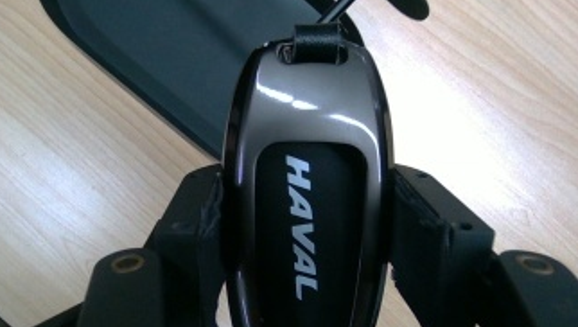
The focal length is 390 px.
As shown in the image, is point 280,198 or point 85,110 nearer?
point 280,198

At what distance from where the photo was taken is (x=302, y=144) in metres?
0.09

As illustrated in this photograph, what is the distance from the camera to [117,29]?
329mm

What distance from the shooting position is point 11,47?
33.0 centimetres

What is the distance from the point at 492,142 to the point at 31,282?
1.406 ft

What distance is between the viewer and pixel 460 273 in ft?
0.24

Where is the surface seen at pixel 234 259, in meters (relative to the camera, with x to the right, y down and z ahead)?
(-0.014, 0.025, 0.098)

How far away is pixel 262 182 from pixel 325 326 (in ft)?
0.14

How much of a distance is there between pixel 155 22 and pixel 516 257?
329mm

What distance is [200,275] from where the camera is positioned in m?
0.07

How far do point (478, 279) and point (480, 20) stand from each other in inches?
12.32

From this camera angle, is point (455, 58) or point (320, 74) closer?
point (320, 74)

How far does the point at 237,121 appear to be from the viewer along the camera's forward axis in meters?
0.09

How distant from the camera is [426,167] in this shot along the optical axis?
33.7cm

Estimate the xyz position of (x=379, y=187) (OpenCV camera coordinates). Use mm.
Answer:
(22, 6, 94)

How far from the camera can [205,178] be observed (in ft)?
0.33

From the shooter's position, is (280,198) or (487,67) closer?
(280,198)

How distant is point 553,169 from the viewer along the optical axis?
13.23 inches

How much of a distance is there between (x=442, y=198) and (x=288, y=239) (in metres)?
0.04

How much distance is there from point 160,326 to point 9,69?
1.227 feet

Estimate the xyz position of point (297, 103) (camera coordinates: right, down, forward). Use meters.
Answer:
(0.002, -0.014, 0.093)
